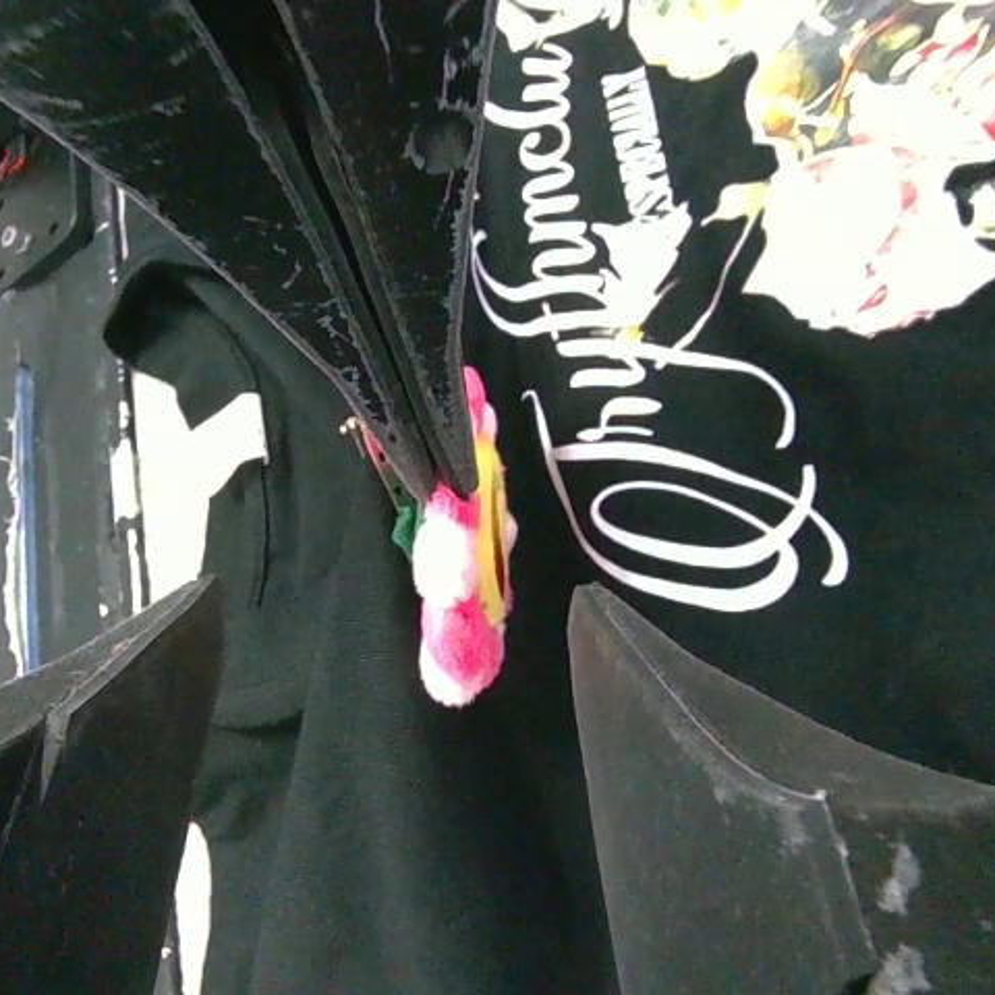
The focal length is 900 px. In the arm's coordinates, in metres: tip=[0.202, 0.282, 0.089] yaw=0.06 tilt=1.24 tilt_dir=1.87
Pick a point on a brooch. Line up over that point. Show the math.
Brooch: pixel (459, 622)
Going straight down, the gripper lands at: (459, 621)
Offset right in the picture ~ -0.001 m
Offset up in the picture ~ 0.000 m
Picture right, in the arm's axes = (cos(yaw), sin(yaw)) = (cos(0.06), sin(0.06)) = (0.998, 0.060)
Picture up, in the arm's axes = (-sin(yaw), cos(yaw)) = (-0.060, 0.998)
Move = offset right * picture right + offset up * picture up = -0.001 * (0.998, 0.060) + 0.000 * (-0.060, 0.998) = (-0.001, 0.000) m
New position = tip + move = (0.202, 0.282) + (-0.001, 0.000) = (0.201, 0.282) m
Distance to move = sqrt((-0.001)**2 + 0.000**2) = 0.001 m
Already lined up (within 0.02 m)? 0.001 < 0.02, so yes
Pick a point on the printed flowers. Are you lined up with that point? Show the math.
Printed flowers: pixel (879, 208)
Going straight down, the gripper lands at: (459, 621)
Offset right in the picture ~ 0.074 m
Offset up in the picture ~ 0.090 m
Picture right, in the arm's axes = (cos(yaw), sin(yaw)) = (cos(0.06), sin(0.06)) = (0.998, 0.060)
Picture up, in the arm's axes = (-sin(yaw), cos(yaw)) = (-0.060, 0.998)
Move = offset right * picture right + offset up * picture up = 0.074 * (0.998, 0.060) + 0.090 * (-0.060, 0.998) = (0.068, 0.094) m
New position = tip + move = (0.202, 0.282) + (0.068, 0.094) = (0.270, 0.376) m
Distance to move = sqrt(0.068**2 + 0.094**2) = 0.116 m
Lined up (within 0.02 m)? 0.116 >= 0.02, so no
